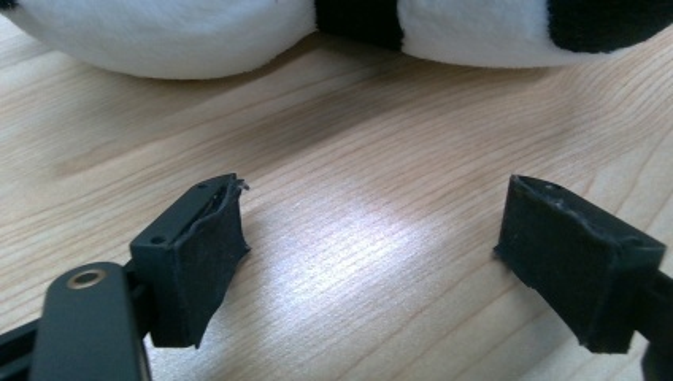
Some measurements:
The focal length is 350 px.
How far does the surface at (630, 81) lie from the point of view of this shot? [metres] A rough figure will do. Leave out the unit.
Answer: 0.13
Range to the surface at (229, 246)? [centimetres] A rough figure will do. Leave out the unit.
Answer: 8
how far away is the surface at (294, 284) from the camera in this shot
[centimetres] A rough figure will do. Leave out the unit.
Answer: 10
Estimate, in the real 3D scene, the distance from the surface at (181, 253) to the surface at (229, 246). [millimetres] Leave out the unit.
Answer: 20
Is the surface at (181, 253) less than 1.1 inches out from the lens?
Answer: no
